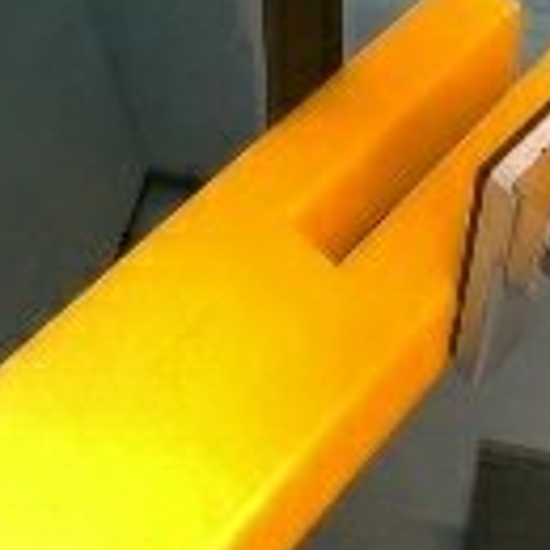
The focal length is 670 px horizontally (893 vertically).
Is the surface at (543, 27) less than 600 mm from the camera? Write 1 for yes and 0 for no. -> 1
If you stretched a string from the surface at (395, 505) straight to the surface at (319, 205), how long would it be (millimeters)? -> about 189 mm
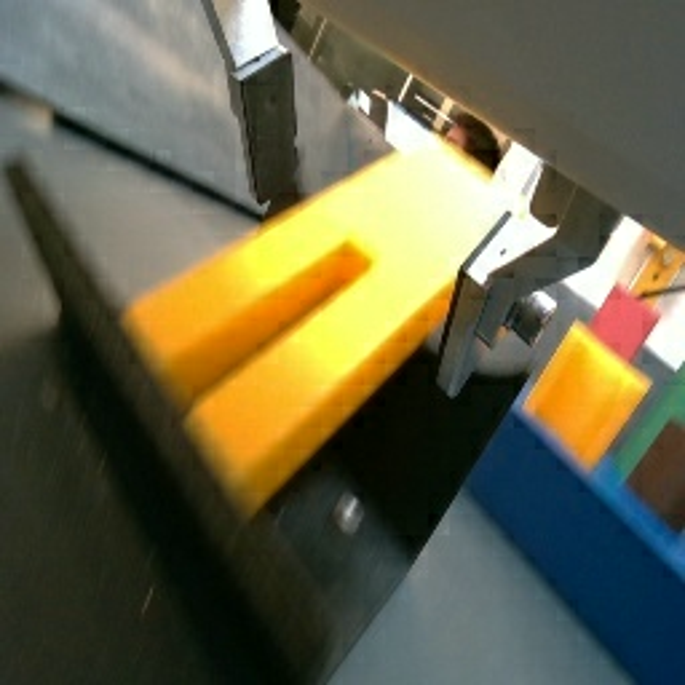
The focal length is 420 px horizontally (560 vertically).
Is the surface at (52, 450) less than 220 mm from the camera? Write 1 for yes and 0 for no. -> 1
If you stretched a string from the surface at (662, 579) straight to the surface at (252, 579), how long would it be (millimeters)? -> about 237 mm
